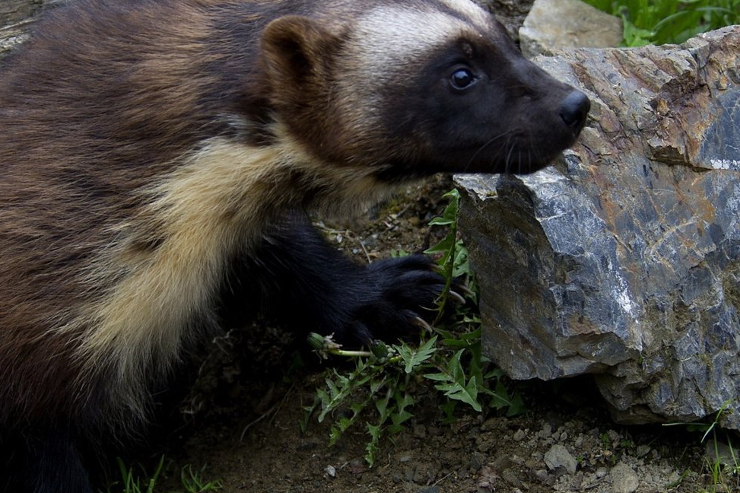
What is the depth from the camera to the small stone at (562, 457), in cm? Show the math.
Opposite edges: (543, 460), (576, 460)
True size across the line of sight ≈ 13.5 cm
Apparent size = 576 − 543 = 33 px
Focal length ≈ 1040 px
Distance = focal length × true size ÷ apparent size = 1040 × 13.5 ÷ 33 = 425.5 cm
